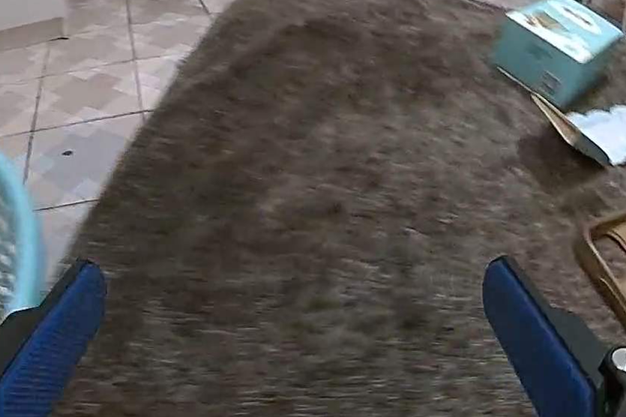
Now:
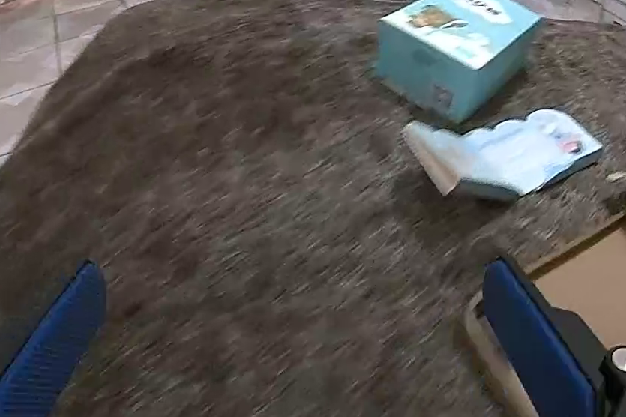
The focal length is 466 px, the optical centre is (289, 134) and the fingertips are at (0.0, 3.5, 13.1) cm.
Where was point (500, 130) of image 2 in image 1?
[591, 116]
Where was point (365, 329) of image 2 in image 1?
[512, 240]
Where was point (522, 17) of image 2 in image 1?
[610, 31]
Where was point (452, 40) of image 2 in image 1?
[561, 39]
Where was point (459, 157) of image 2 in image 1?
[572, 125]
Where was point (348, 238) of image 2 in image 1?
[491, 175]
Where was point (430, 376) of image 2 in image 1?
[561, 278]
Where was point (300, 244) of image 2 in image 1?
[457, 175]
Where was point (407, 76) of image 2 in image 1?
[520, 65]
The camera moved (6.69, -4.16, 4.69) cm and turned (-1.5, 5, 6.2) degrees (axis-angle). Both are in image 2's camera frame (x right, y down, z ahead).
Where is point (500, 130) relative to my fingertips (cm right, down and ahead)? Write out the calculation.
Match in image 1: (591, 116)
Lens distortion: too large to triangulate
Estimated depth ~ 26.6 cm
Right of the camera ~ 13.0 cm
Down from the camera ~ -0.3 cm
Offset = (right, down, depth) - fingertips = (13.0, -0.3, 26.6) - (0.0, 3.5, 13.1) = (13.0, -3.8, 13.5) cm
If I closed now, would that point be between the fingertips? no
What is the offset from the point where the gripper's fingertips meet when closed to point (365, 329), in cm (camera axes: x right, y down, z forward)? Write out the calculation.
Match in image 1: (512, 240)
Lens distortion: significant, but it mostly cancels in the depth
With the camera's turn undone = (512, 240) rotated by (1.5, -5, -6.2) degrees = (472, 202)
Disparity in y = 202 - 329 = -127 px
Pixels from centre = 202 - 134 = 68 px
Depth = (focal length * move down - pixels from centre * move ahead) / disparity = (466 * (-4.16) - 68 * 4.69) / (-127) = (-1938.56 - 318.92) / (-127) = -2257.48 / (-127) = 17.8 cm
Right of the camera ~ 3.1 cm
Down from the camera ~ 8.0 cm
Offset = (right, down, depth) - fingertips = (3.1, 8.0, 17.8) - (0.0, 3.5, 13.1) = (3.1, 4.5, 4.7) cm
If I closed now, would that point be between the fingertips? no
